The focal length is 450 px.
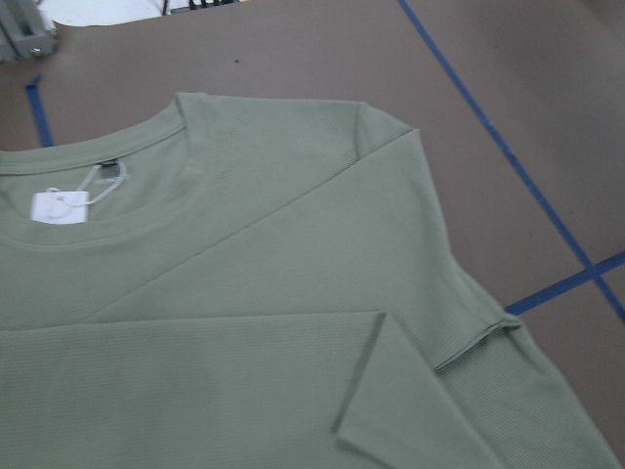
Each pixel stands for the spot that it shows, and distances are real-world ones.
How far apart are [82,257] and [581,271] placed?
1.377ft

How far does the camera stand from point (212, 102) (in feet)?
1.392

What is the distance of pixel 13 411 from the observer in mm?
296

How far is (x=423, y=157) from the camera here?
430 mm

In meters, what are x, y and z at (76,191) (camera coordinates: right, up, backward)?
(-0.192, 0.037, -0.369)

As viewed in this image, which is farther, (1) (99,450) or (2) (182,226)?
(2) (182,226)

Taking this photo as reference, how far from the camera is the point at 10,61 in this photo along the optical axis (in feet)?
1.320

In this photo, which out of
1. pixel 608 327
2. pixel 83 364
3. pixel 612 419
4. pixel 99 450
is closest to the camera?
pixel 99 450

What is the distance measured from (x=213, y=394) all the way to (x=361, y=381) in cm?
10.7

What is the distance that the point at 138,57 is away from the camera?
43.7cm

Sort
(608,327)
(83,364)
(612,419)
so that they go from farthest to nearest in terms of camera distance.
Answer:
(608,327), (612,419), (83,364)

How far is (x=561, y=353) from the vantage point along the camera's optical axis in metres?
0.369

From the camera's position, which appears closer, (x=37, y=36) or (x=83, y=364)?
(x=83, y=364)

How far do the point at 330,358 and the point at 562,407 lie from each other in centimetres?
18.3

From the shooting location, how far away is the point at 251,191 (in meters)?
0.392

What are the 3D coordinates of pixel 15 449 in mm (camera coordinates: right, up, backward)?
(-190, -135, -287)

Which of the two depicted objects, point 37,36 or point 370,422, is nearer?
point 370,422

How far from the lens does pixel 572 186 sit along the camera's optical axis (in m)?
0.444

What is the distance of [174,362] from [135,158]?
17.9 cm

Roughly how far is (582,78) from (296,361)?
0.455m

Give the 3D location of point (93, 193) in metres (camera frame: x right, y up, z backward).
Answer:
(-0.179, 0.035, -0.371)

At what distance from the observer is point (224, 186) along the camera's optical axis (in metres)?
0.391

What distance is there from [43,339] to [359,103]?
33.4cm
